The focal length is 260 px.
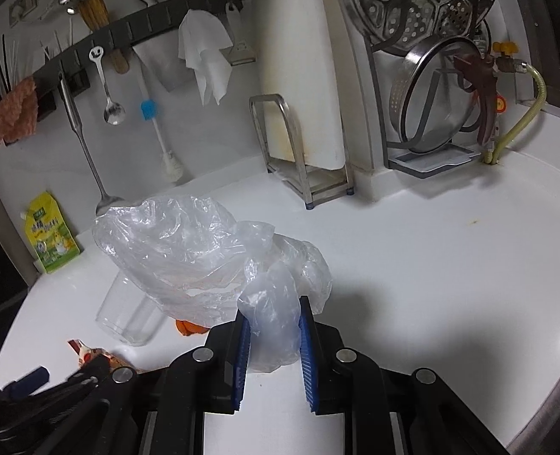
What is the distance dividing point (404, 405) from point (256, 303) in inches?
2.83

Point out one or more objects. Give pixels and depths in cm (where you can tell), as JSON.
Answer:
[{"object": "white bench", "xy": [462, 262], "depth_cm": 22.1}, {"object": "pot lid", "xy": [437, 100]}, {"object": "clear plastic bag", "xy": [204, 253]}]

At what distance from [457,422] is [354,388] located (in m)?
0.03

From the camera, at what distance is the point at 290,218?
372 mm

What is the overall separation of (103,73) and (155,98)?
124mm

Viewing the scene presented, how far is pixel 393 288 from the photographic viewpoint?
0.22 meters

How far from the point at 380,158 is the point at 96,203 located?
0.57m

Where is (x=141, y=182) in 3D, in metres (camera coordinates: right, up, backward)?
(-0.295, 0.101, -0.497)

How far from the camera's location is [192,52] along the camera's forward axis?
348 millimetres

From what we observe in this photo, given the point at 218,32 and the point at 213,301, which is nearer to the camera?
the point at 213,301

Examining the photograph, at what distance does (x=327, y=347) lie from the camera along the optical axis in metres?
0.08

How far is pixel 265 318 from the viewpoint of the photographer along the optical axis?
0.11 metres

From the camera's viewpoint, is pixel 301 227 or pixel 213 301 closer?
pixel 213 301

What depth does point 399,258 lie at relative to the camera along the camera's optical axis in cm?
25.4

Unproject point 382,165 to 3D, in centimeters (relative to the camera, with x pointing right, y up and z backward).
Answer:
(14.6, 9.0, -34.5)

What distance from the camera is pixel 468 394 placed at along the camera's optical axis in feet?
0.39

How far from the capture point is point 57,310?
316 millimetres

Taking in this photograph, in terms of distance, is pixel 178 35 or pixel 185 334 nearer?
pixel 185 334
